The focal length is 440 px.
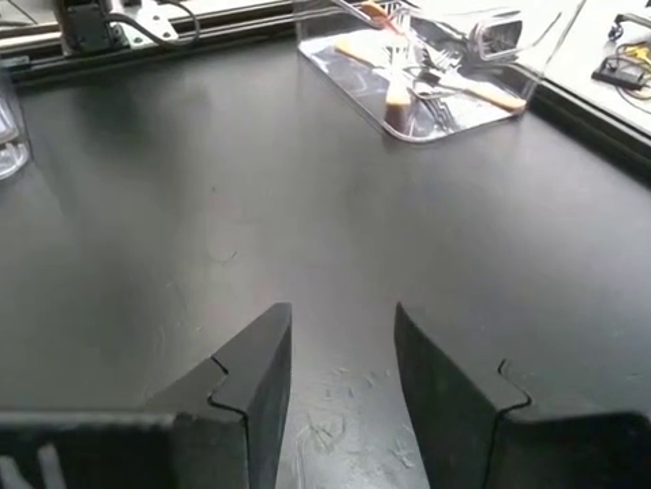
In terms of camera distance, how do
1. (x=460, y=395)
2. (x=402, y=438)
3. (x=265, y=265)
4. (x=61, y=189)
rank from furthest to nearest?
(x=61, y=189) > (x=265, y=265) > (x=402, y=438) > (x=460, y=395)

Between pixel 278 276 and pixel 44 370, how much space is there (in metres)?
0.138

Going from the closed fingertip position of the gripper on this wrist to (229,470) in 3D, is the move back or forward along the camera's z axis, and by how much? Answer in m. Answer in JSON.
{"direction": "back", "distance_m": 0.058}

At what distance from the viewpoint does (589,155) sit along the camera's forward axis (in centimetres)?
37.7

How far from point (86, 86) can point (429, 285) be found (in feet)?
1.296

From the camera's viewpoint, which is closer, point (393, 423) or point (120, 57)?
point (393, 423)

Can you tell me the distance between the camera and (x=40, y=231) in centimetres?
29.4

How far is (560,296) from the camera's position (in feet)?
0.889

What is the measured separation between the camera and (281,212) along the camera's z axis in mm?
314

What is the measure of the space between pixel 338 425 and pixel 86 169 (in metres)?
0.280

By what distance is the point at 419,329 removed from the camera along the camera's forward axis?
3.50 inches

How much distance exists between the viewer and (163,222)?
304 mm

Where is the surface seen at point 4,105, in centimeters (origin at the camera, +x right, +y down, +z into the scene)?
(-26.6, -11.5, 34.7)

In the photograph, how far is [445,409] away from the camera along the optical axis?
77mm

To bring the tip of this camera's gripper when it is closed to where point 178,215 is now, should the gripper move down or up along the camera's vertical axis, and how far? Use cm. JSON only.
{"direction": "up", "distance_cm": 3.9}

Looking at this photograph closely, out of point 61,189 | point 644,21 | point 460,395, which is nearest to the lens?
point 460,395

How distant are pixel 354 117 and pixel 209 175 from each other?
0.148 m

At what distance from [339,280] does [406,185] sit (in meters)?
0.108

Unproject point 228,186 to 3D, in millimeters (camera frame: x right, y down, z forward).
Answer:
(-74, -44, 333)

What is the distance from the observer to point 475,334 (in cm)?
25.0

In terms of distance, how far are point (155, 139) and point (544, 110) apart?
35.5 cm

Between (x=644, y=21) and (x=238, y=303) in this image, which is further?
(x=644, y=21)

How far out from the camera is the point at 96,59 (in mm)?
450

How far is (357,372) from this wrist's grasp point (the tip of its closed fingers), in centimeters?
13.1

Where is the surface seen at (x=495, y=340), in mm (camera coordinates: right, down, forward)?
(94, 53, 248)

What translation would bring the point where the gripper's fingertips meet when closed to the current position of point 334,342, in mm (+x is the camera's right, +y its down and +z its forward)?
(0, 35, 133)

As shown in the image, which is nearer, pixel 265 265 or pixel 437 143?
pixel 265 265
